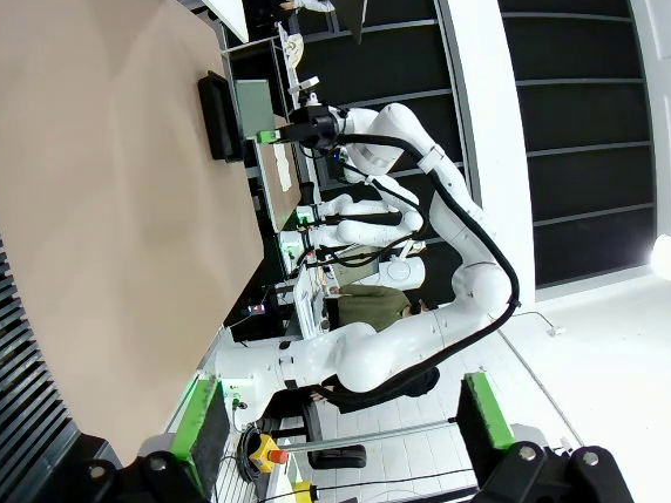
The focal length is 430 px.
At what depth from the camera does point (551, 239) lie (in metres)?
4.85

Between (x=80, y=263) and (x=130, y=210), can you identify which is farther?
(x=130, y=210)

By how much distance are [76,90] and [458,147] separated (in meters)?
4.75

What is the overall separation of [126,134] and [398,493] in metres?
3.02

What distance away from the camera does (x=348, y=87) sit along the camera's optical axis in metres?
4.53

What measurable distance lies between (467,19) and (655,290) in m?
4.02

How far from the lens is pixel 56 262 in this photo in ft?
1.00

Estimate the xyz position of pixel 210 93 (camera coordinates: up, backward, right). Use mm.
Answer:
(310, -767, -244)

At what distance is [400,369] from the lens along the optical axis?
3.023 feet

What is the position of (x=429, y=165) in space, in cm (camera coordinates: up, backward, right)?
(19.2, -91.8, 20.9)

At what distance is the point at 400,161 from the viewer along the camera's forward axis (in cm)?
485.1

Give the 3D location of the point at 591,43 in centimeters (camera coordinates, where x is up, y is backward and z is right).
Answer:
(259.5, -412.0, 312.9)

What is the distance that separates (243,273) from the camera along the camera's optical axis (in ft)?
2.81

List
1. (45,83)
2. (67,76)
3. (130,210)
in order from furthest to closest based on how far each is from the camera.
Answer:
(130,210)
(67,76)
(45,83)

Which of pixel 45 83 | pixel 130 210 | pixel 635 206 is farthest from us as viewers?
pixel 635 206

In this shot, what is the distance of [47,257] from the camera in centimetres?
29.2

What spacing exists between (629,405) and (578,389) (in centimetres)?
51.5

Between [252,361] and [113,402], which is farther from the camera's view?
[252,361]

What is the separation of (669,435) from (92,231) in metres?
3.73

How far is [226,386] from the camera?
925 millimetres

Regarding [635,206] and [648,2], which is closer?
[648,2]

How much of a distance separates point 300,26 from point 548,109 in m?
3.01

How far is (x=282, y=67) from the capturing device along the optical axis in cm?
421.4
